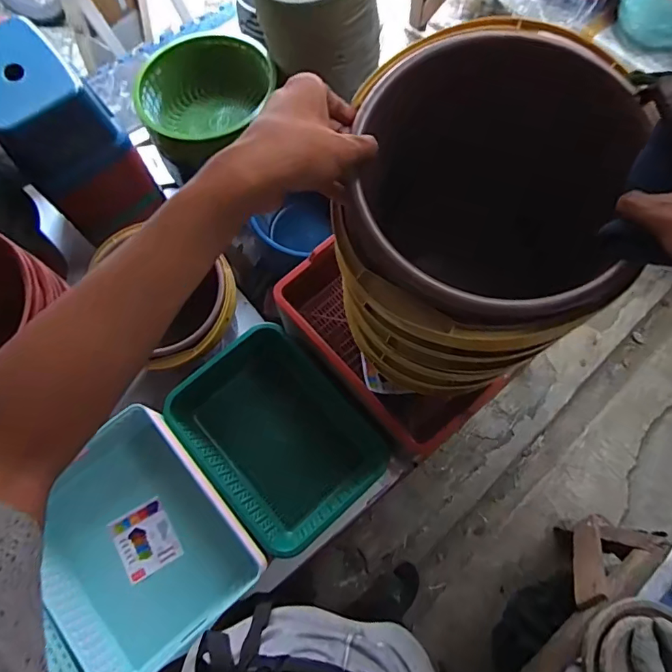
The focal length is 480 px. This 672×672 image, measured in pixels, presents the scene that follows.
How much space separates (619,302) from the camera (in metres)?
1.646

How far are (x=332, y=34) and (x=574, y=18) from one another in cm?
93.4

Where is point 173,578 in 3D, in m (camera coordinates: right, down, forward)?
(-0.254, 0.378, 0.742)

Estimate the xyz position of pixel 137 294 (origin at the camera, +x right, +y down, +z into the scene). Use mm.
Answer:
(-126, -27, 302)

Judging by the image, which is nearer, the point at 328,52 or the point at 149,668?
the point at 149,668

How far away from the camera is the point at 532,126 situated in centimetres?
66.7

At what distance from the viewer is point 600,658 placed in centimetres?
86.9

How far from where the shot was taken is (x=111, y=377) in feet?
1.037

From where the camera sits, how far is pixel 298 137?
12.15 inches

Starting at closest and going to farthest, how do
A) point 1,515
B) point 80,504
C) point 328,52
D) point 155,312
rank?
1. point 1,515
2. point 155,312
3. point 80,504
4. point 328,52

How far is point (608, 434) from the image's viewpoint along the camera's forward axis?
1.532 meters

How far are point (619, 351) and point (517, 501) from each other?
2.097ft

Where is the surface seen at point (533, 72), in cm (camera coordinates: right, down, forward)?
(26.5, -35.3, 63.7)

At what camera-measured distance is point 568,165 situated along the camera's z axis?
66.0 centimetres

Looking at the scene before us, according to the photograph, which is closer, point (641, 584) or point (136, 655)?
point (136, 655)

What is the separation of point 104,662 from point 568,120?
3.255ft

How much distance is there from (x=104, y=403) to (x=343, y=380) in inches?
21.37

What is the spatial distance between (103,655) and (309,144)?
0.757 meters

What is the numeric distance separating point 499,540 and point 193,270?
141.2cm

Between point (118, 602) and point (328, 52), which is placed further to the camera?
point (328, 52)

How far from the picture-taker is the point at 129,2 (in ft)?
5.482

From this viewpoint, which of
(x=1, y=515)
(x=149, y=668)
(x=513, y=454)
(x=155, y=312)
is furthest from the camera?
(x=513, y=454)

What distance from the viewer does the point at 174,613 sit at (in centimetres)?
72.4
